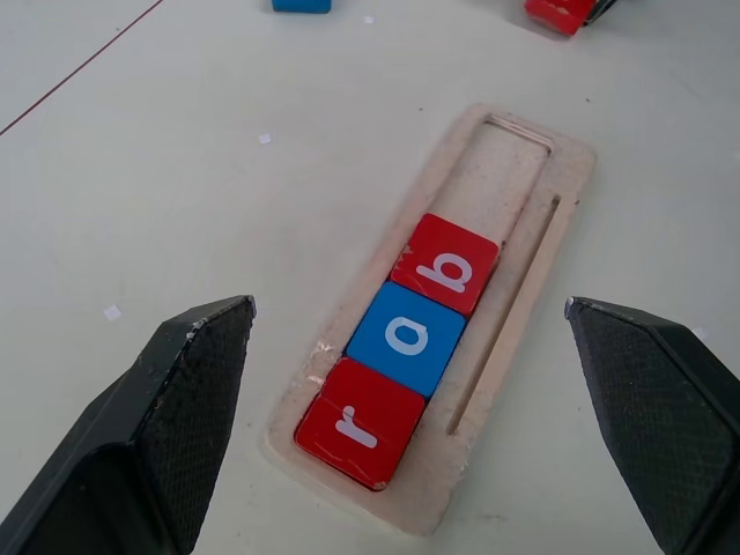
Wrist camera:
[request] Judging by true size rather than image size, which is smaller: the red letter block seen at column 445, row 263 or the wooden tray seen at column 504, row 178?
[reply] red letter block
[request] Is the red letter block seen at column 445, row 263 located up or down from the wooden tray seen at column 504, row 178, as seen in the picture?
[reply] down
